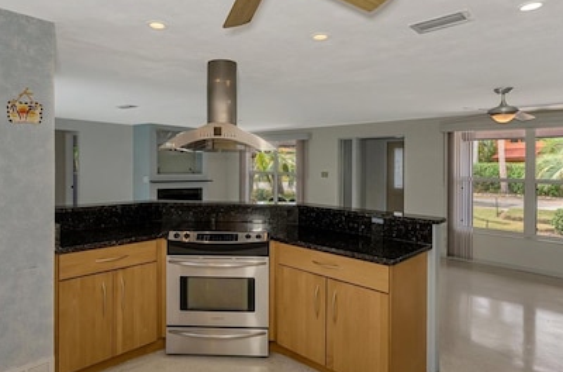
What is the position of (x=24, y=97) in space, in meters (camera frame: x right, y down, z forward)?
(-1.53, -0.52, 2.07)

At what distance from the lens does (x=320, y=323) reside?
2782 millimetres

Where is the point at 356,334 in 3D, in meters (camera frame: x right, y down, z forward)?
(0.47, 0.96, 2.59)

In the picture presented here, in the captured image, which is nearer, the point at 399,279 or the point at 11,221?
the point at 11,221

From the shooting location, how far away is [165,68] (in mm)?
3190

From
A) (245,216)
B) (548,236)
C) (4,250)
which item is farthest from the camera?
(548,236)

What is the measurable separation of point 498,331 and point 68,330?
11.9ft

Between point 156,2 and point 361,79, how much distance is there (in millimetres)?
2312

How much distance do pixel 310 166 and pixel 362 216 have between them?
16.9ft

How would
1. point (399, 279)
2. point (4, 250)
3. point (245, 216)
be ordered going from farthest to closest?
point (245, 216) → point (399, 279) → point (4, 250)

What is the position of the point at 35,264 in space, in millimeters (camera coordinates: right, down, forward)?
(-1502, 473, 2186)

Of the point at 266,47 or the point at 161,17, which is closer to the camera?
the point at 161,17

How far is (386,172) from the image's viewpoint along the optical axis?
8109 mm

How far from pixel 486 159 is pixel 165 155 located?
561 cm

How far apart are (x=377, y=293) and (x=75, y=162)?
6.22 metres

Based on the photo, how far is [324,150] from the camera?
26.3ft

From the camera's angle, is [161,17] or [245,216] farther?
[245,216]

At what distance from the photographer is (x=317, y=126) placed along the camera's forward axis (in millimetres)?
7904

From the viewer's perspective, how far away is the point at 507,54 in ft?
9.62

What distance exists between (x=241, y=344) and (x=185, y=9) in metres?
2.41

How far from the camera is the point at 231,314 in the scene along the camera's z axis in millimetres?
2959

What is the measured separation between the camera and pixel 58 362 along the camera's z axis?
7.85 feet

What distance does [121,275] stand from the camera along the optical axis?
2.72 m
